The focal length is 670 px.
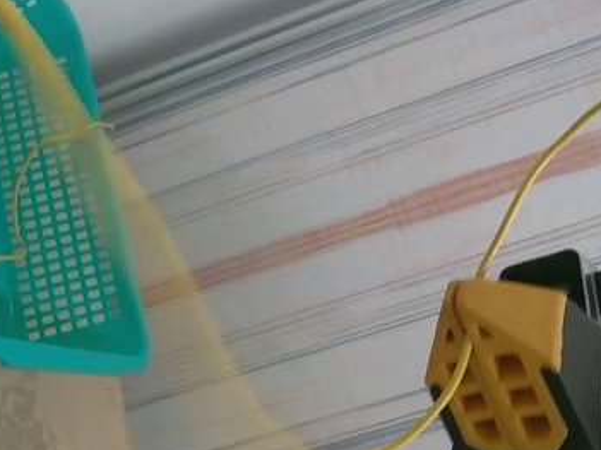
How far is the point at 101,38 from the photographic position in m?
0.832

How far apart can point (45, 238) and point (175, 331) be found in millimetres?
255

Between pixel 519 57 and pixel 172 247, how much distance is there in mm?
459

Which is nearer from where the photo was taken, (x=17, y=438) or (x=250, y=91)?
(x=17, y=438)

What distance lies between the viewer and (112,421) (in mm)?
651

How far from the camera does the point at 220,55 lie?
0.834 meters

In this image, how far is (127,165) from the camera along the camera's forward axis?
2.737 ft

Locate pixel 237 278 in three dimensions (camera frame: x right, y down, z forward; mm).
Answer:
(-74, 62, 776)

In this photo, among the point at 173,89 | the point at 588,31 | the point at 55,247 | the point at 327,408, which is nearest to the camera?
the point at 55,247

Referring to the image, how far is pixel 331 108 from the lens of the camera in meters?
0.805

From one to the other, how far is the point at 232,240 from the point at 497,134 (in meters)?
0.325

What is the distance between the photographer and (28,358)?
36.1 centimetres

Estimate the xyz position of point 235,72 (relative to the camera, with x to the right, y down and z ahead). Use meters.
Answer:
(-0.081, -0.187, 0.833)

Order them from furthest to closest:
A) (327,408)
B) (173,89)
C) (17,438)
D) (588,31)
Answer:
(173,89)
(588,31)
(327,408)
(17,438)

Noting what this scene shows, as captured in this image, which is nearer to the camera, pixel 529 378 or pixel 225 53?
pixel 529 378

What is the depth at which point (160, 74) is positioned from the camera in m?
0.842

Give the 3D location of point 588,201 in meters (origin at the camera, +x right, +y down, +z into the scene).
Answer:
(0.308, -0.025, 0.731)

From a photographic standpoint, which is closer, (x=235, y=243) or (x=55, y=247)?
(x=55, y=247)

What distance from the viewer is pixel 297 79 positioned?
0.821 metres

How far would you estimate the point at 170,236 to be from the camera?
0.802 metres

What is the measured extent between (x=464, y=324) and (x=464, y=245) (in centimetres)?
52.4

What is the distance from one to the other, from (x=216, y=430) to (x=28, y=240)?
0.316 metres

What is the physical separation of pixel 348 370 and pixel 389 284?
10.5 centimetres
